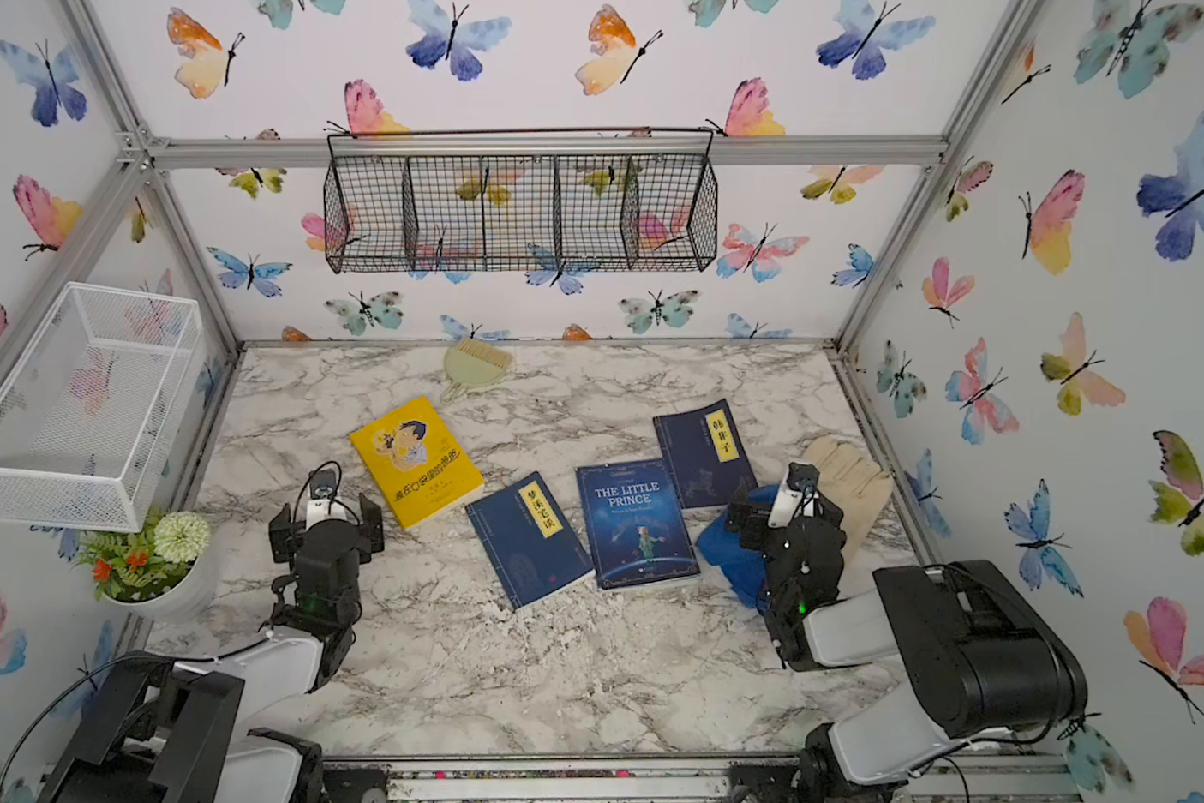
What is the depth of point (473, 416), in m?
1.125
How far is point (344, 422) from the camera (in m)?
1.120
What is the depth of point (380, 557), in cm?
95.8
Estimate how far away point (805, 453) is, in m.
1.069
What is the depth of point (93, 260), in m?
0.820
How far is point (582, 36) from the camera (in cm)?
85.5
